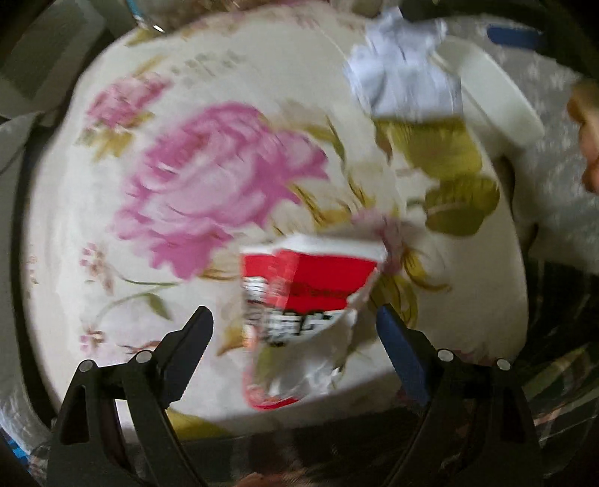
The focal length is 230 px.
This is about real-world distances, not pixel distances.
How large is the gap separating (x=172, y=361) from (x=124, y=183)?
0.17 m

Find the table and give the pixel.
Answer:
(75, 232)

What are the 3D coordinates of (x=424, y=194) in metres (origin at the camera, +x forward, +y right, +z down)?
(0.151, 0.098, -0.040)

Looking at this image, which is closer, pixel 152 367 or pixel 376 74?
pixel 152 367

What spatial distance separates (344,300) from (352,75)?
0.15m

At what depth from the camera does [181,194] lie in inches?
6.00

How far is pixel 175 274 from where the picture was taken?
5.66 inches

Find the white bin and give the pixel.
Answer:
[502, 101]

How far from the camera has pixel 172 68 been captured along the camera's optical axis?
176 millimetres

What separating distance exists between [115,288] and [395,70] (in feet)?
0.86

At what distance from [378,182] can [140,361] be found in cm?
17.1

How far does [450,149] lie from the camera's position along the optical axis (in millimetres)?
158

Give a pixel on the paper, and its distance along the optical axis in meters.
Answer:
(404, 71), 0.109 meters

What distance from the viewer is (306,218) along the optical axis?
149 mm

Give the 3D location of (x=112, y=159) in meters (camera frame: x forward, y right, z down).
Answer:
(0.159, -0.178, -0.086)

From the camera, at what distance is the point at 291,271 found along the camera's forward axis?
87 millimetres

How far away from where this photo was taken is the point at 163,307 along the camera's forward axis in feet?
0.46

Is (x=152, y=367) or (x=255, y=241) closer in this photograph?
(x=152, y=367)

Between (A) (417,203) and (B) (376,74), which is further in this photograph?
(A) (417,203)

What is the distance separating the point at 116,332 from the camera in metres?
0.14
